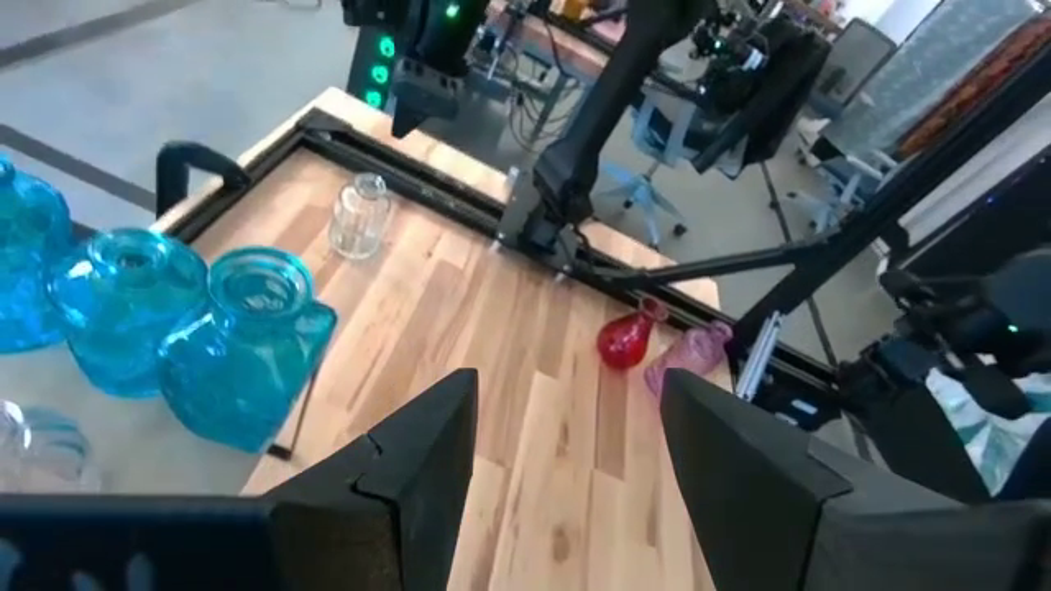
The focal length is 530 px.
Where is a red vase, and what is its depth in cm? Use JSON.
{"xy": [621, 343], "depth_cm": 71.3}
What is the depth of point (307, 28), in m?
2.771
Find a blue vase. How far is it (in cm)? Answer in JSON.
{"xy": [242, 352], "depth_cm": 25.4}
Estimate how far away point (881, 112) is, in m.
4.462
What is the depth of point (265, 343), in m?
0.257
